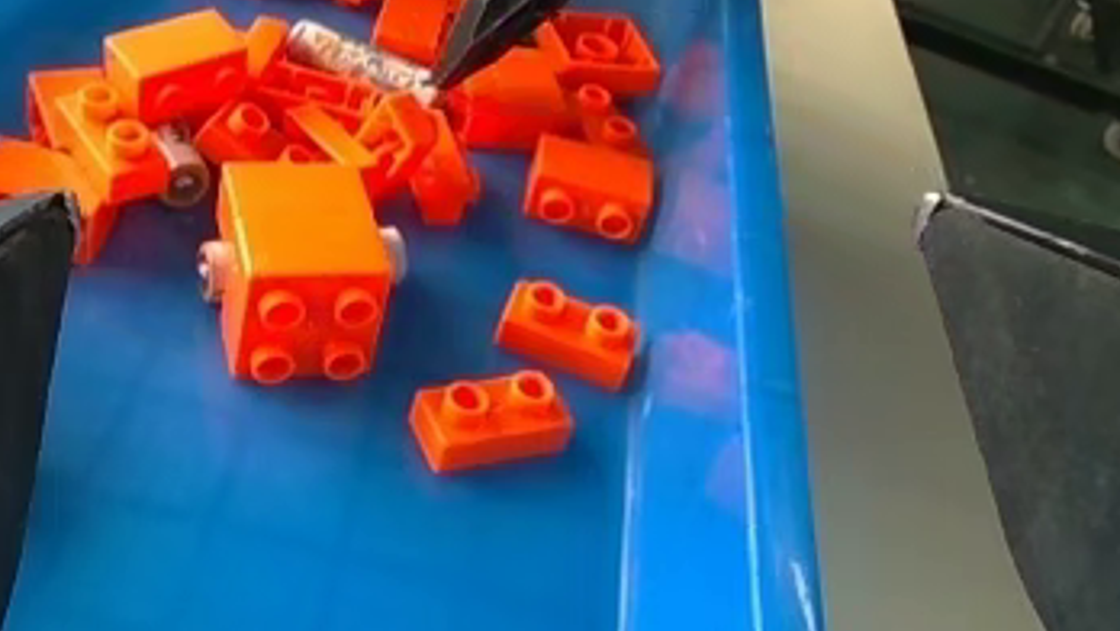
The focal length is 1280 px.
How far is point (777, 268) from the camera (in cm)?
23.4
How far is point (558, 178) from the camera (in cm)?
31.9
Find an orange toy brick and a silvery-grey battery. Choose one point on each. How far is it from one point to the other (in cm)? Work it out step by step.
Orange toy brick: at (494, 423), depth ~ 25.7 cm
Silvery-grey battery: at (320, 46), depth ~ 34.9 cm
Offset in the image plane ~ 9.4 cm
Depth offset = 34.9 - 25.7 = 9.2 cm
Distance = sqrt(offset in the image plane**2 + depth offset**2) = sqrt(9.4**2 + 9.2**2) = 13.2 cm
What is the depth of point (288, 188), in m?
0.27
